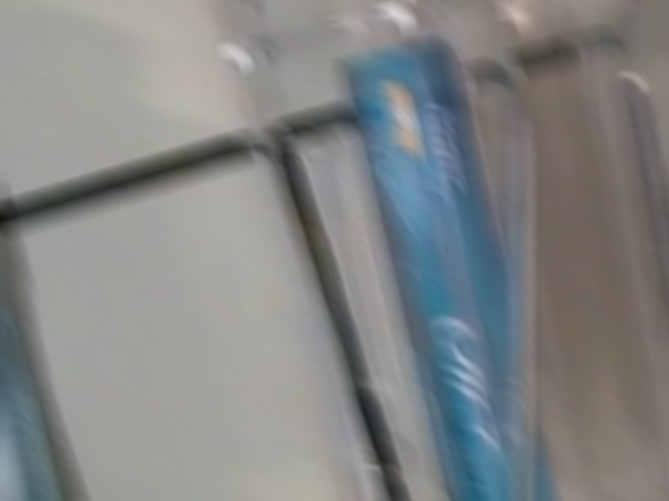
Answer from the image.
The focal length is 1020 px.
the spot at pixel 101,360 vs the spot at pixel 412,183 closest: The spot at pixel 412,183.
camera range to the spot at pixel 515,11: 18.8 cm.
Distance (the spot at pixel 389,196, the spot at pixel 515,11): 4.5 cm.
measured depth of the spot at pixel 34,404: 19.0 cm.
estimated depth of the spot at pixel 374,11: 18.6 cm.
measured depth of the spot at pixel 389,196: 17.7 cm.
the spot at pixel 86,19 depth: 18.3 cm.
